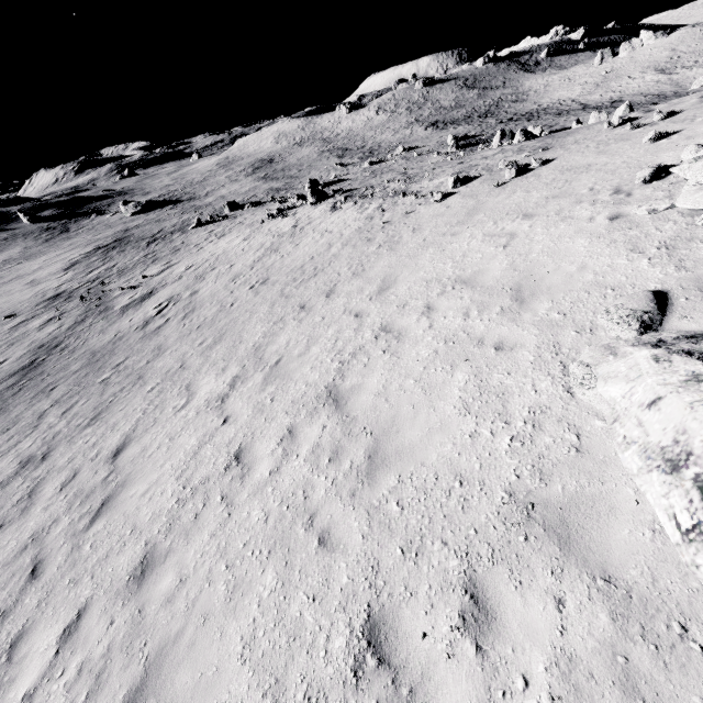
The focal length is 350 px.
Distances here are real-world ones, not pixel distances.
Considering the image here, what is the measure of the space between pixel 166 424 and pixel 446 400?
23.0ft

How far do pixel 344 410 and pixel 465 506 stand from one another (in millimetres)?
2875

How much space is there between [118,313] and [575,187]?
68.1 ft

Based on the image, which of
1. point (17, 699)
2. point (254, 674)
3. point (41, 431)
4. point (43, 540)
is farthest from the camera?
point (41, 431)

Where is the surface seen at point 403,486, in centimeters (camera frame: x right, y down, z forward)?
(73, 189, 493)

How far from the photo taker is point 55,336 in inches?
723

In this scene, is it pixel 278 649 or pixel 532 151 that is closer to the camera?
pixel 278 649

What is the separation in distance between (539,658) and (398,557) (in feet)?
5.24

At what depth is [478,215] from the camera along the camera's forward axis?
11156 millimetres

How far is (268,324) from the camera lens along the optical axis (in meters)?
11.3

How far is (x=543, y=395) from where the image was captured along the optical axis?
16.4ft

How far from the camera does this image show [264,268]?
16.9 metres

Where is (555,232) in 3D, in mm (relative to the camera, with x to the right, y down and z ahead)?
(4705, -2752, 8117)

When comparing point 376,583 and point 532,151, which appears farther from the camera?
point 532,151

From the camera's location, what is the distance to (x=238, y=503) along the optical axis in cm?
593

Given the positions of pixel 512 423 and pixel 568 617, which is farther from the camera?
pixel 512 423

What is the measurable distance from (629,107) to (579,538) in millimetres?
35478

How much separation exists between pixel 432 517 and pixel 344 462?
5.61 feet

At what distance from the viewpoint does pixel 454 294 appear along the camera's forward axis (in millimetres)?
8125

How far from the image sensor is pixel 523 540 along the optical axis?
3.80 meters

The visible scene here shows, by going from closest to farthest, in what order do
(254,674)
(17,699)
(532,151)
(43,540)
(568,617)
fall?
(568,617), (254,674), (17,699), (43,540), (532,151)

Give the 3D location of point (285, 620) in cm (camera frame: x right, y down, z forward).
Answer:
(-80, 321, 421)

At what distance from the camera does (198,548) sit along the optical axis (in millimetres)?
5547
